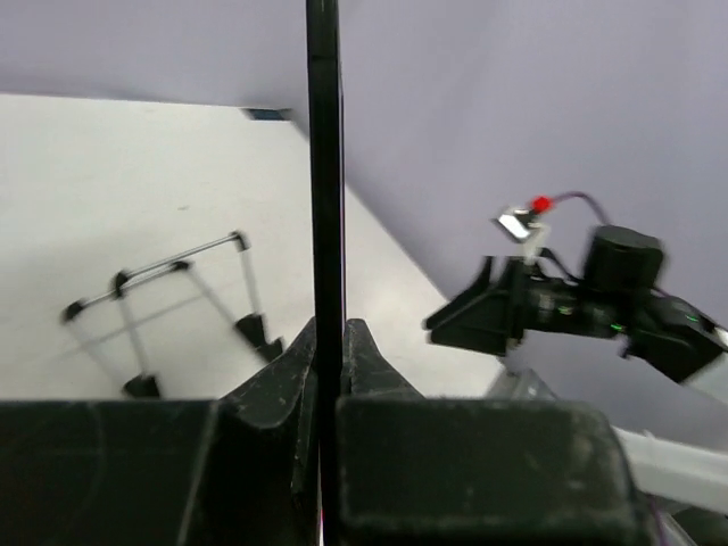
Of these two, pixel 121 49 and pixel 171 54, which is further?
pixel 171 54

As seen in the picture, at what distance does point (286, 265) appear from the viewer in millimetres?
653

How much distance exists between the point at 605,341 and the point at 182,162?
0.77 meters

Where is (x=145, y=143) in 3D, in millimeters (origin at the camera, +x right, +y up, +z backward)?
(-302, 192, -637)

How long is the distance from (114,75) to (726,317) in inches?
38.89

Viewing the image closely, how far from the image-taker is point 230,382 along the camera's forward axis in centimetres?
48.5

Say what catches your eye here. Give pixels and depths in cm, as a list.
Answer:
- black bar (324, 171): 9.0 cm

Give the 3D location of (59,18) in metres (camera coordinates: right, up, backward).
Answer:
(-0.357, 0.312, -0.533)

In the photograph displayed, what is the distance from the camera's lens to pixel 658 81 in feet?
2.13

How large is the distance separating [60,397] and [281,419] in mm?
405

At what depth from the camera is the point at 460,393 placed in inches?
28.00

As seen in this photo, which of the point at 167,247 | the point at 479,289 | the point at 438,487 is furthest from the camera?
the point at 167,247

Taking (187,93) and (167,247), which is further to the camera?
(187,93)

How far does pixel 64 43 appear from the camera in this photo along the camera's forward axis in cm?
56.1

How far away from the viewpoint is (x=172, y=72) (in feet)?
2.30

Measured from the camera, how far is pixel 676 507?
76.2 cm

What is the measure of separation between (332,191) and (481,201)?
790 millimetres

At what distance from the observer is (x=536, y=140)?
75.8cm
